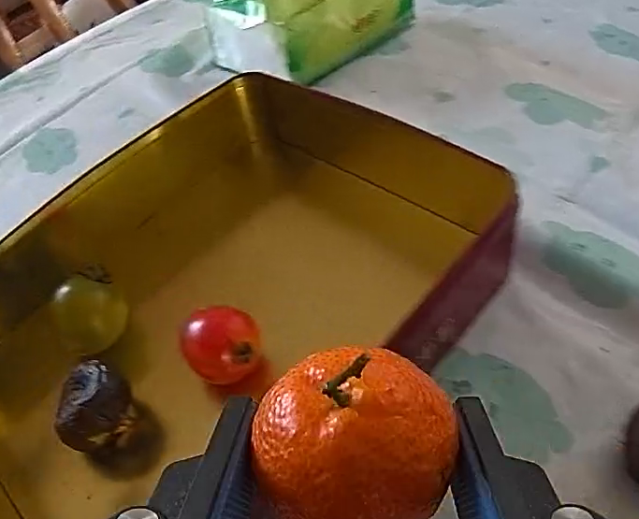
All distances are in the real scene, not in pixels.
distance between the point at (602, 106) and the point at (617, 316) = 16.8 centimeters.
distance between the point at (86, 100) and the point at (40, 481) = 31.4 centimeters.
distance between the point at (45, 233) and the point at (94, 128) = 15.9 centimeters.
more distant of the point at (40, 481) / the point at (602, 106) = The point at (602, 106).
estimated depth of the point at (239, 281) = 27.2 centimeters.
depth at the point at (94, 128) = 39.4 centimeters.
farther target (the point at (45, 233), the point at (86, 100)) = The point at (86, 100).
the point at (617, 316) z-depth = 22.6 centimeters.
